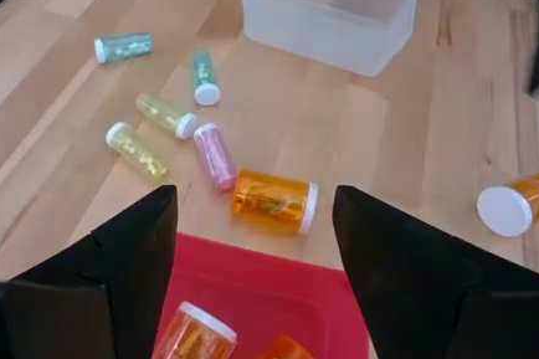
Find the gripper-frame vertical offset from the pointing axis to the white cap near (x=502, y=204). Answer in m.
Down: 0.118 m.
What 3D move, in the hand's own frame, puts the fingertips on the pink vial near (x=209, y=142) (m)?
Left: 0.019 m, down: 0.074 m, forward: 0.256 m.
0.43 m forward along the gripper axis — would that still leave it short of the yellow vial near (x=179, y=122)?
No.
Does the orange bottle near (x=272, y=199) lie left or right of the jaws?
Right.
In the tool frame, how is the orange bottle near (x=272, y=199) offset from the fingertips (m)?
Right: 0.035 m, down: 0.104 m, forward: 0.201 m.
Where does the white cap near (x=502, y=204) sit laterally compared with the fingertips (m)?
Right: 0.242 m.
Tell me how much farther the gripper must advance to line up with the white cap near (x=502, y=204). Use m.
0.217 m.
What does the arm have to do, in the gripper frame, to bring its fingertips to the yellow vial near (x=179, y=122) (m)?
Left: 0.047 m, down: 0.060 m, forward: 0.272 m.
